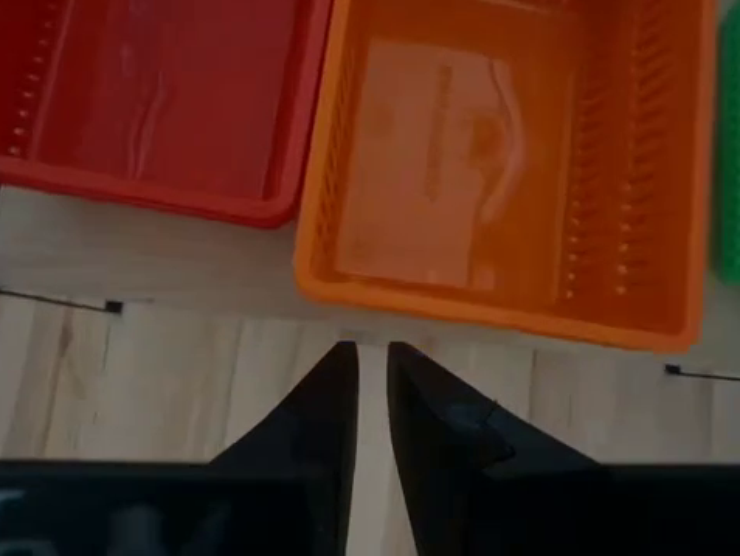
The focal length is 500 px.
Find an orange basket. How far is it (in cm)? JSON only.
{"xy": [508, 191], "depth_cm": 20.7}
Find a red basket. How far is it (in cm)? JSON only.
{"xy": [132, 100], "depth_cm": 19.3}
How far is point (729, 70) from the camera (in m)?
0.22
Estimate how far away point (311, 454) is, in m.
0.06
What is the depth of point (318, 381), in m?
0.08
